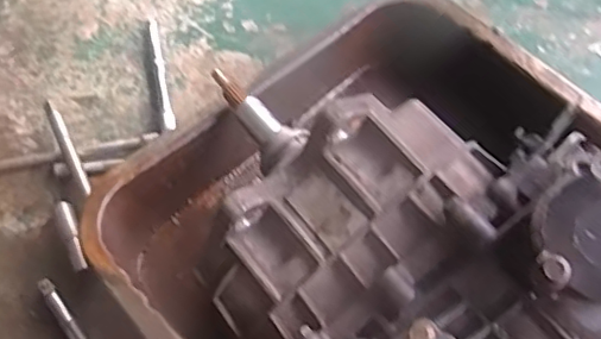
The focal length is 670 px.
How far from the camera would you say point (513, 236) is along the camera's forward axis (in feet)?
1.471

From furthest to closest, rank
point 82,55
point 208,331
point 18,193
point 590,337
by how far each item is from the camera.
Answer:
point 82,55 → point 18,193 → point 208,331 → point 590,337

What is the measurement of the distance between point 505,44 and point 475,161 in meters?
0.219

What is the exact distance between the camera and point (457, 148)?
0.490m

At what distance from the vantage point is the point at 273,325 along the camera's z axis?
19.12 inches

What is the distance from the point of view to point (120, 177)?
0.589 metres

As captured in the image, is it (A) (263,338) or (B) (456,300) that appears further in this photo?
(A) (263,338)

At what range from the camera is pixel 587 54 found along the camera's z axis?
0.784m

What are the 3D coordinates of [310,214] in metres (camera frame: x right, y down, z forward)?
(0.007, 0.034, 0.495)

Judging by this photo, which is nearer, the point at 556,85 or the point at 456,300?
the point at 456,300

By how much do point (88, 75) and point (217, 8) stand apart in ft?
0.599

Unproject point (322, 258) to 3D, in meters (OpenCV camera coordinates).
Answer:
(0.016, 0.065, 0.483)

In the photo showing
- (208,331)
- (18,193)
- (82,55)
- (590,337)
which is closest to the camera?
(590,337)

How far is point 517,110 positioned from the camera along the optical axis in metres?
0.633

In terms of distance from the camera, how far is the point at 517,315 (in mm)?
444

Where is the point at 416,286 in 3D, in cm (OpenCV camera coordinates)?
(7.7, 7.8, 45.2)

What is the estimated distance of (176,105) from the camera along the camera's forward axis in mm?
755

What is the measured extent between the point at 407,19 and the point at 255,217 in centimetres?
29.1

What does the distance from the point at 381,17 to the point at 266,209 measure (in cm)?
27.9

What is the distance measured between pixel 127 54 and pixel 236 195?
0.372 m

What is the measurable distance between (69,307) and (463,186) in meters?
0.387

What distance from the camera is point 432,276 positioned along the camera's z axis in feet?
1.496

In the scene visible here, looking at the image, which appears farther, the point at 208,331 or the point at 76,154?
the point at 76,154
